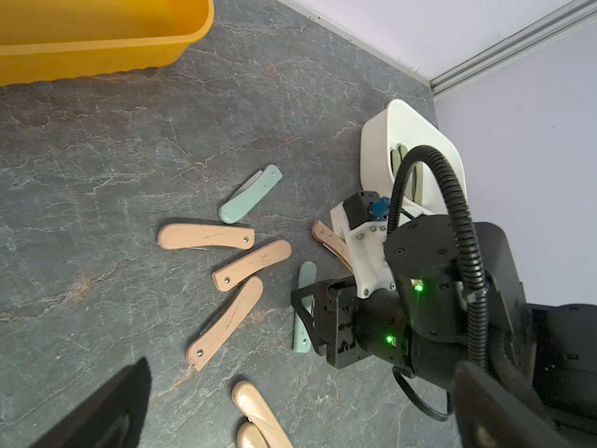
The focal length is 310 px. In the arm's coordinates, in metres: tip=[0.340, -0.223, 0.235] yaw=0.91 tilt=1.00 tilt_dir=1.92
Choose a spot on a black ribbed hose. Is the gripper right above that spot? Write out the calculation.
Black ribbed hose: pixel (451, 191)
Spot straight below the gripper: (123, 344)
Offset right in the image ~ 0.085 m
Offset up in the image ~ 0.073 m
Image right, in the arm's axes = (cos(yaw), sin(yaw)) = (cos(0.91), sin(0.91)) = (0.614, 0.790)
Image up, in the arm's axes = (-sin(yaw), cos(yaw)) = (-0.790, 0.614)
Move = offset right * image right + offset up * image up = 0.085 * (0.614, 0.790) + 0.073 * (-0.790, 0.614) = (-0.005, 0.112) m
Target = tip + move = (0.340, -0.223) + (-0.005, 0.112) = (0.335, -0.111) m
Distance to move = sqrt((-0.005)**2 + 0.112**2) = 0.112 m
Lined up (within 0.02 m)? 0.112 >= 0.02, so no
